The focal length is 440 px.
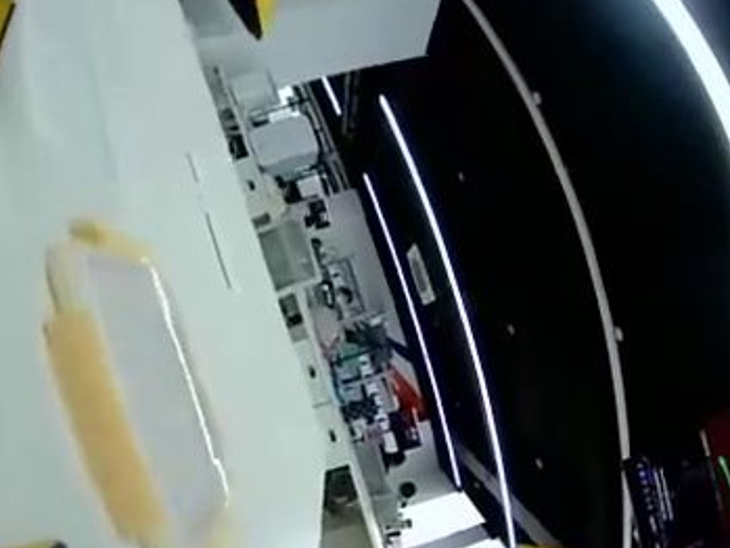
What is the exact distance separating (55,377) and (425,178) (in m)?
4.652

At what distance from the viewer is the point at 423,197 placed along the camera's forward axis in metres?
4.595

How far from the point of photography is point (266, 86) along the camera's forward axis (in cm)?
275.2

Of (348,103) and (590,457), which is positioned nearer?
(590,457)

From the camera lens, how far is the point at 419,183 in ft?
15.104

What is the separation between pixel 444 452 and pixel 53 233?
469.5cm

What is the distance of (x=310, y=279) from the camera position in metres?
2.453

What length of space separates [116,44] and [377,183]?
443.3cm

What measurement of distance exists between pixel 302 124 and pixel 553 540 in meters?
4.375

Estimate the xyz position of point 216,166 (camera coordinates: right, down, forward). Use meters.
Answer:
(-0.298, -0.234, 0.866)

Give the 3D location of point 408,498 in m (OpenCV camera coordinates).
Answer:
(0.535, 2.324, 4.198)

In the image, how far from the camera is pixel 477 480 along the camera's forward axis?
4.214 m

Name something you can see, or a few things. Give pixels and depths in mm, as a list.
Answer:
- box [143, 379]: 246 mm

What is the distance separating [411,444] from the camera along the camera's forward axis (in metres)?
4.309

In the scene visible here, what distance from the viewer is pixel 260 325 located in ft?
2.453

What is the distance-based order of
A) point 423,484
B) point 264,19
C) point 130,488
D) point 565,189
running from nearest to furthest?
point 130,488
point 264,19
point 565,189
point 423,484

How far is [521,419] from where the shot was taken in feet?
13.250

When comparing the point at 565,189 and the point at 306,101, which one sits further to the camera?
the point at 306,101
